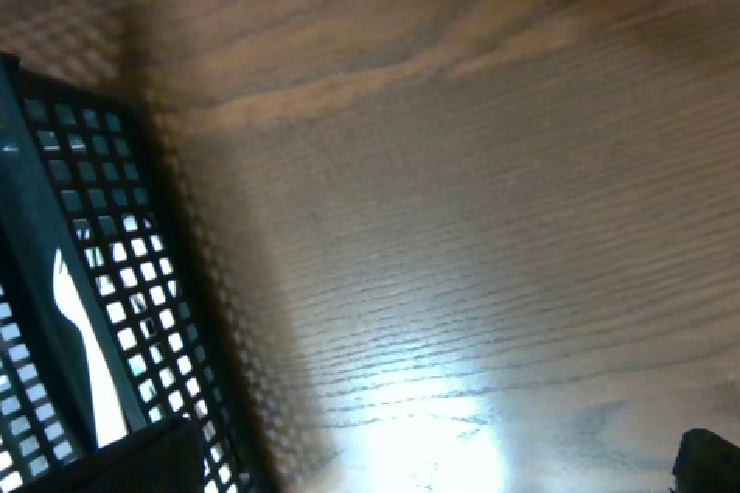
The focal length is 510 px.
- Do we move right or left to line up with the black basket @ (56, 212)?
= left
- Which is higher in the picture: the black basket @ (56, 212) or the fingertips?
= the black basket @ (56, 212)
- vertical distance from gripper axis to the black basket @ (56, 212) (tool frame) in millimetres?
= up 15
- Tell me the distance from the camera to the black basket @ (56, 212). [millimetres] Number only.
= 191
